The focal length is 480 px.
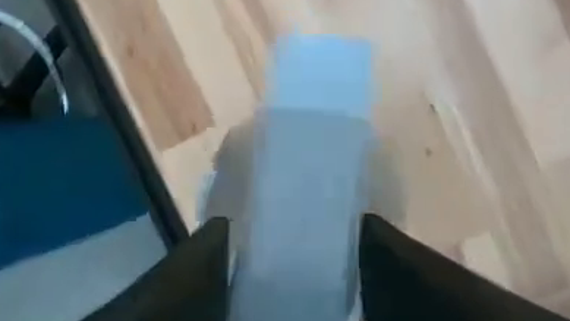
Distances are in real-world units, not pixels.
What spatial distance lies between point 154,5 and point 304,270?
0.267 metres

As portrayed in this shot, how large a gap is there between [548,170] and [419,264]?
0.277m

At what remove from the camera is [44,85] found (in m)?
1.071

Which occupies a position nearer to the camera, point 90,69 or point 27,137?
point 90,69

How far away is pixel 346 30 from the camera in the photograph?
1.020ft

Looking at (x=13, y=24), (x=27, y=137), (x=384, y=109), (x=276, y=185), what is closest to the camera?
(x=276, y=185)

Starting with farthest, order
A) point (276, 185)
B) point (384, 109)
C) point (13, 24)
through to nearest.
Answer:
point (13, 24), point (384, 109), point (276, 185)

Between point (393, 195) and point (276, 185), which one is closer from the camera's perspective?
point (276, 185)

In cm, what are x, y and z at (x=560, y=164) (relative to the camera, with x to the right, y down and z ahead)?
(17.5, 0.3, 31.5)

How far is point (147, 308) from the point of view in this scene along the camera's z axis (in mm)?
62

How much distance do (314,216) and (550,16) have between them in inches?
10.63

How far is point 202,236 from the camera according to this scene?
0.089 metres

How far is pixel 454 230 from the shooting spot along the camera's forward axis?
0.325 m

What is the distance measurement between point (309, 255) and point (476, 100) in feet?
0.809

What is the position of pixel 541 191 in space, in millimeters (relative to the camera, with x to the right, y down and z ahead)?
(165, 20, 318)

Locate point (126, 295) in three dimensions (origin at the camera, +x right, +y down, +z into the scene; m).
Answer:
(-0.022, 0.019, 0.065)

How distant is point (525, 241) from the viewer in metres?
0.323

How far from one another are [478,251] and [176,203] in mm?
208

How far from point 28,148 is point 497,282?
49.0 centimetres

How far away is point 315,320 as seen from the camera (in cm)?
9.9

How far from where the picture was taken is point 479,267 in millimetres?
327

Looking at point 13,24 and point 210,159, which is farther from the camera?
point 13,24

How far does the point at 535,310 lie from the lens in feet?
0.220
